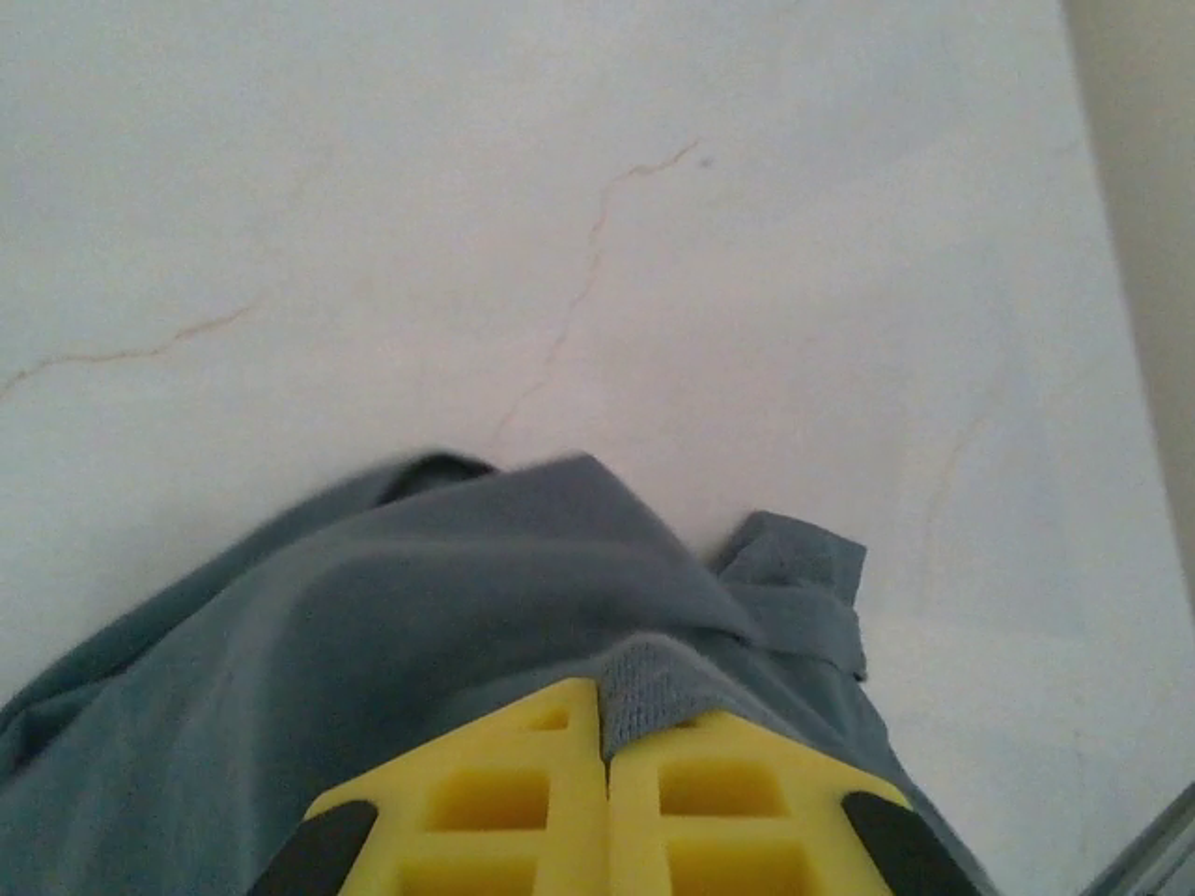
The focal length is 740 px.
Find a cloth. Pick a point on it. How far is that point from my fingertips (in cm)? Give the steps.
Where the fingertips would meet: at (610, 720), depth: about 9.4 cm
Cloth: at (196, 770), depth: about 19.7 cm
Forward = object depth - fingertip depth = 19.7 - 9.4 = 10.3 cm
Right of the fingertips: about -11.0 cm
Down from the fingertips: about 5.3 cm
Straight-line distance = sqrt(forward^2 + right^2 + down^2) = sqrt(10.3^2 + (-11.0)^2 + 5.3^2) = 16.0 cm
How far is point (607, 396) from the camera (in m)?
0.324
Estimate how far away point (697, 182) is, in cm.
36.2
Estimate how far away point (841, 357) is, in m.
0.402
